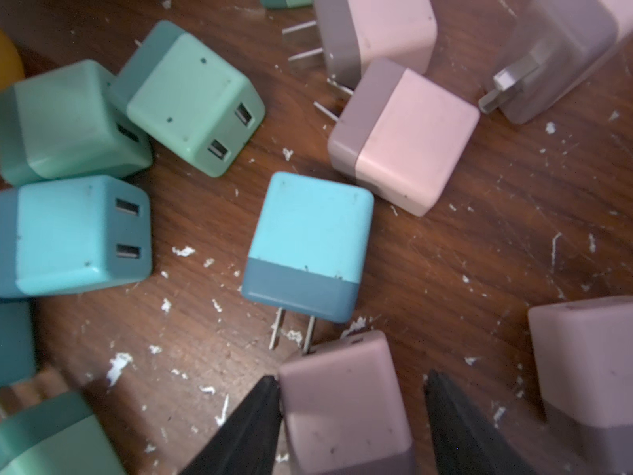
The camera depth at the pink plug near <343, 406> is 87 millimeters.
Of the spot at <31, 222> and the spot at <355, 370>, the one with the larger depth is the spot at <31, 222>.
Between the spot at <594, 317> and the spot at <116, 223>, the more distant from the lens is the spot at <116, 223>.
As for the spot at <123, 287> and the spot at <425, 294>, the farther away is the spot at <123, 287>.
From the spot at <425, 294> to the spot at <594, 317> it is 57 millimeters.
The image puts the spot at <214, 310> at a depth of 131 millimeters.
